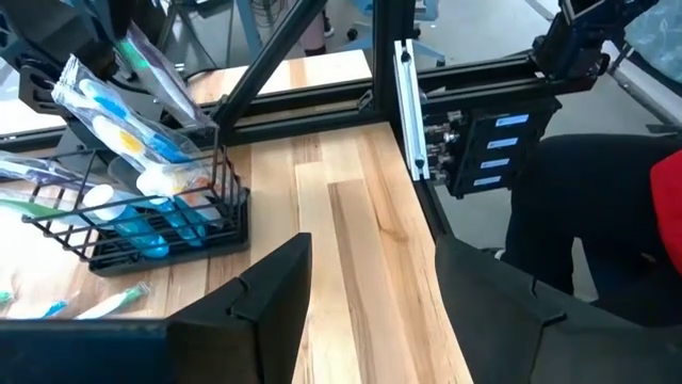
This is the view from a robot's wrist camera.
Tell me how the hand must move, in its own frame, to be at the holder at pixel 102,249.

left: 23.9 cm, then down: 10.3 cm, then forward: 19.1 cm

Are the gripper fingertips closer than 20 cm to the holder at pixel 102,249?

no

